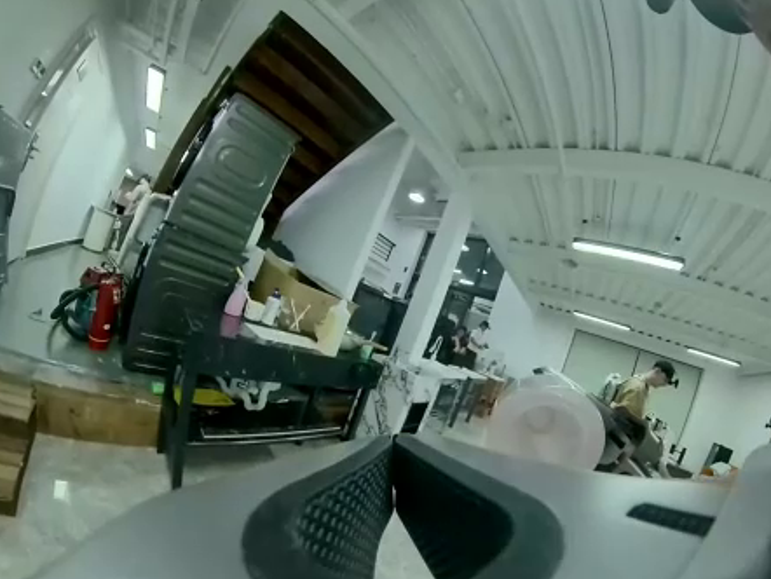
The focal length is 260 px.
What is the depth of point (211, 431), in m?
1.009
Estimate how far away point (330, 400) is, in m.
1.986
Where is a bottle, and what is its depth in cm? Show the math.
Location: (330, 332)
Edges: (322, 352), (342, 299)
Apparent size = √((342 - 322)² + (352 - 299)²) = 57 px
Physical size ≈ 26.4 cm
Depth = focal length · physical size / apparent size = 260 · 26.4 / 57 = 120.4 cm
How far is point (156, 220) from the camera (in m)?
1.606
